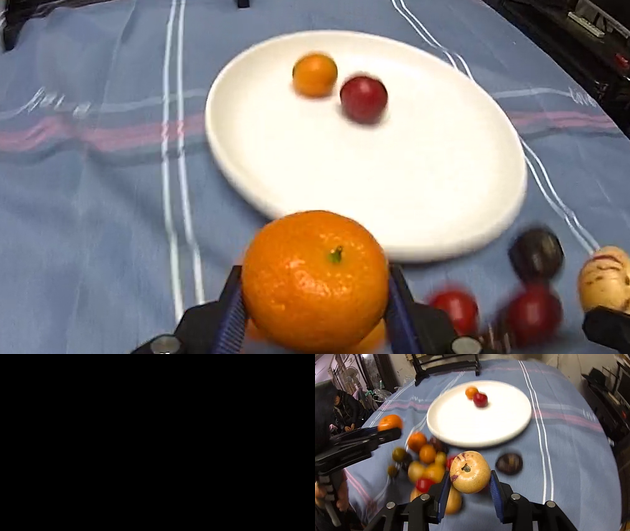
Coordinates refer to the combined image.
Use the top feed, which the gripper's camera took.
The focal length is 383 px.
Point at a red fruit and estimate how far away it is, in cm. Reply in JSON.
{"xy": [363, 97], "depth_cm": 29.8}
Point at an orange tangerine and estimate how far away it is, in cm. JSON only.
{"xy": [314, 279], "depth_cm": 9.7}
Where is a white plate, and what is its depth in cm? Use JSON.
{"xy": [376, 191], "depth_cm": 27.2}
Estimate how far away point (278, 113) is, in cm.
31.3
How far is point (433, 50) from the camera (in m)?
0.426
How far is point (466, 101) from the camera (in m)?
0.341
